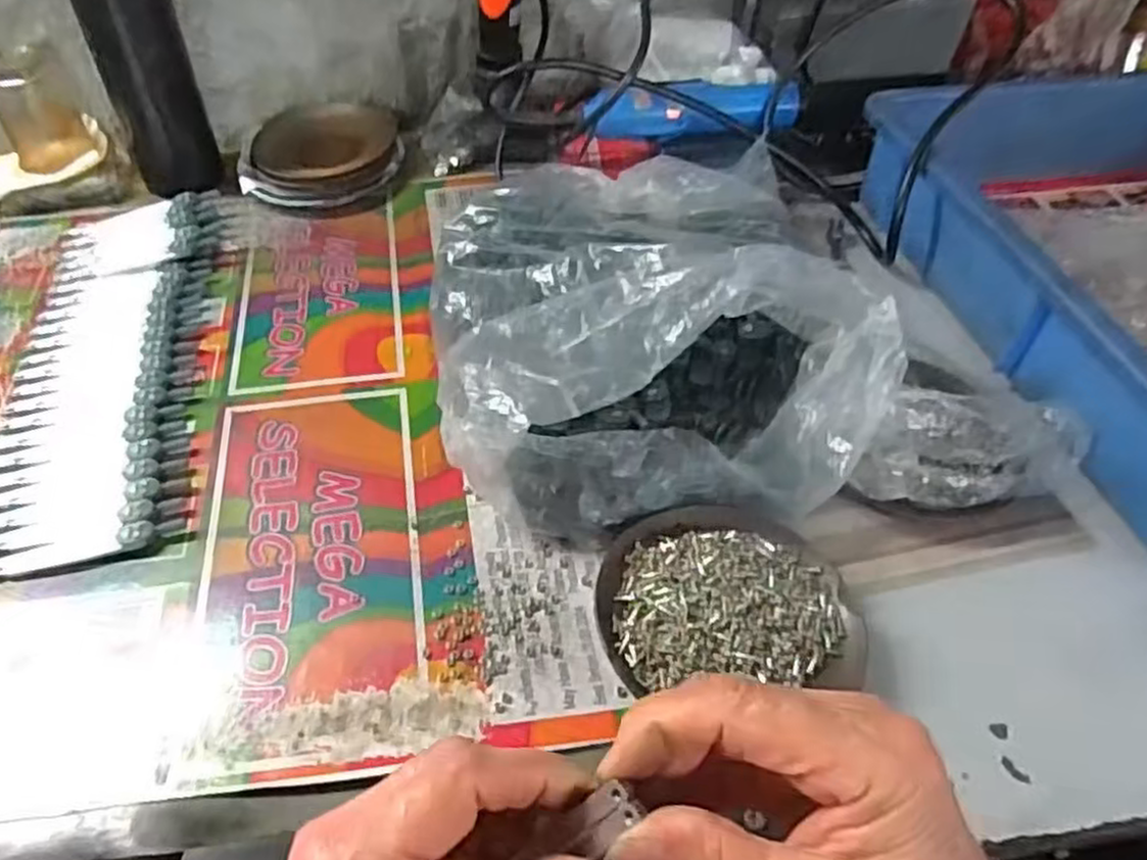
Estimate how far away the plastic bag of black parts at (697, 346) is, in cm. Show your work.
Opposite edges: (435, 346), (905, 346)
Physical size ≈ 27.7 cm
Apparent size = 905 - 435 = 470 px
Focal length ≈ 750 px
Depth = focal length · physical size / apparent size = 750 · 27.7 / 470 = 44.2 cm
